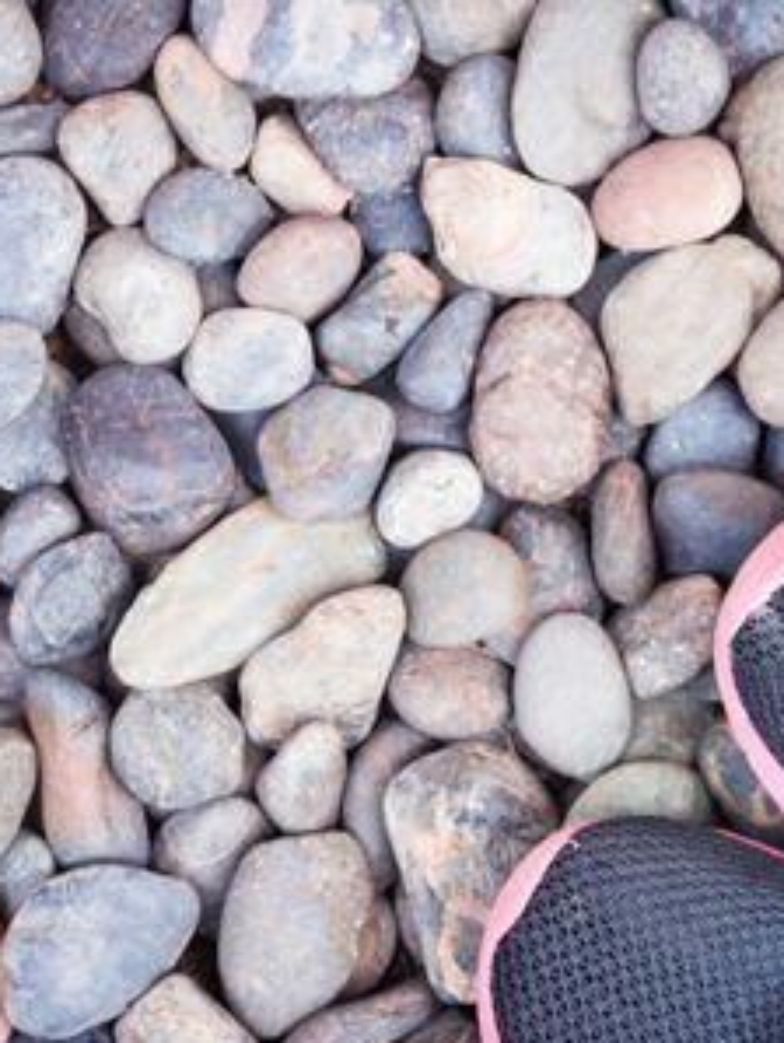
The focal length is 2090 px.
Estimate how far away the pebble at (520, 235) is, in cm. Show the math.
Endpoints: (421, 200), (596, 256)
Actual span ≈ 3.8 cm
Span in the image = √((596 - 421)² + (256 - 200)²) = 184 px
Distance from the camera = focal length · actual span / span in the image = 2090 · 3.8 / 184 = 43.2 cm
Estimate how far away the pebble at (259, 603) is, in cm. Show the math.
Endpoints: (116, 679), (370, 519)
Actual span ≈ 6.3 cm
Span in the image = √((370 - 116)² + (679 - 519)²) = 300 px
Distance from the camera = focal length · actual span / span in the image = 2090 · 6.3 / 300 = 43.9 cm
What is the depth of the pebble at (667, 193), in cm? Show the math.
Endpoints: (592, 196), (744, 195)
Actual span ≈ 3.2 cm
Span in the image = √((744 - 592)² + (196 - 195)²) = 152 px
Distance from the camera = focal length · actual span / span in the image = 2090 · 3.2 / 152 = 44.0 cm
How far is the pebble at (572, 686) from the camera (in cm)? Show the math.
Endpoints: (574, 612), (574, 779)
Actual span ≈ 3.5 cm
Span in the image = 779 - 612 = 167 px
Distance from the camera = focal length · actual span / span in the image = 2090 · 3.5 / 167 = 43.8 cm
